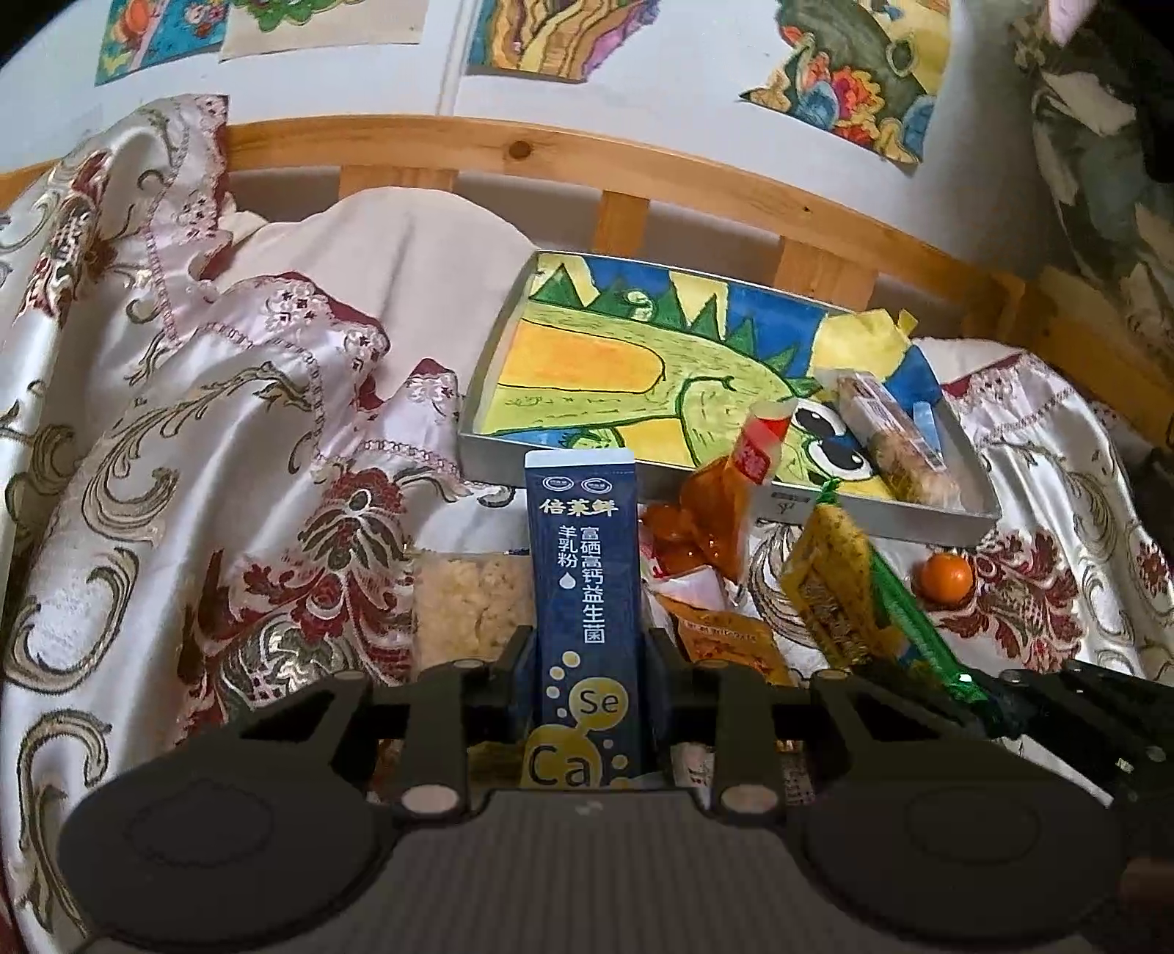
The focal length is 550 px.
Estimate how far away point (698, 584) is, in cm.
25.8
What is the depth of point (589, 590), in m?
0.144
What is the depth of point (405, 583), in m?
0.228
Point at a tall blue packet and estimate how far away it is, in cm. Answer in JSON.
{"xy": [585, 740], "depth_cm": 12.9}
